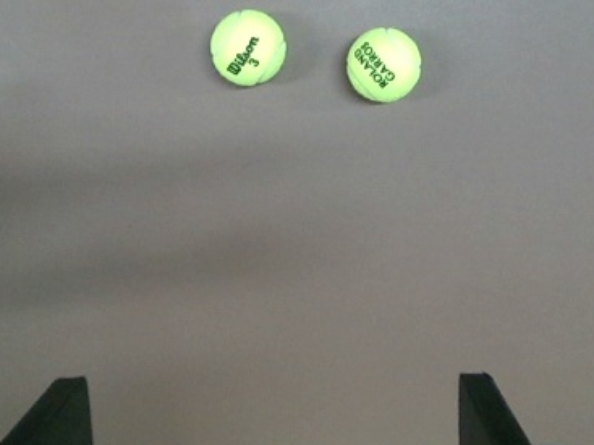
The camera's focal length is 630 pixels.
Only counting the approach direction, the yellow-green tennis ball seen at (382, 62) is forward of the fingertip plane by 40.2 cm.
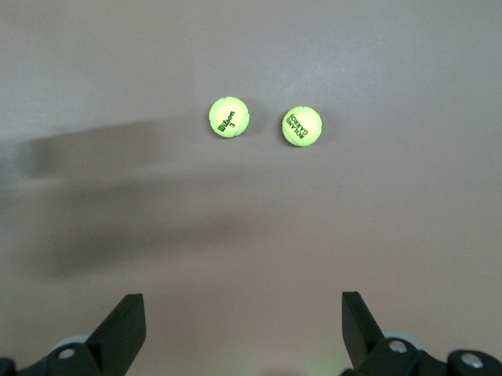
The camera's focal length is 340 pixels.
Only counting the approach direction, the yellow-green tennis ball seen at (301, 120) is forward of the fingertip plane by 40.2 cm.
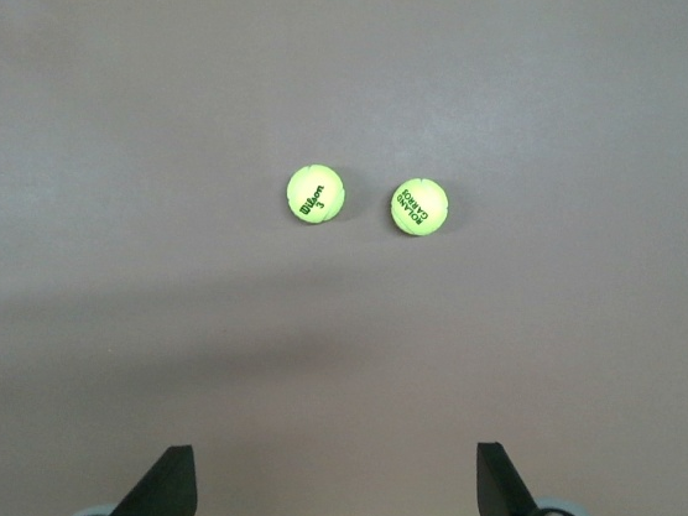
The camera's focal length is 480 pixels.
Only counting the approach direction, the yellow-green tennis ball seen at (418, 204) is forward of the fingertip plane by 40.2 cm.
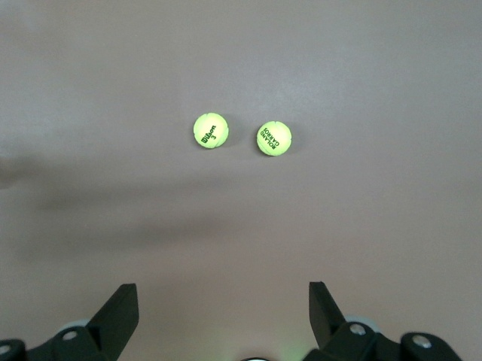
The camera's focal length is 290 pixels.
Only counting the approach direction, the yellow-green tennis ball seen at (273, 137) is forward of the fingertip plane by 40.2 cm.
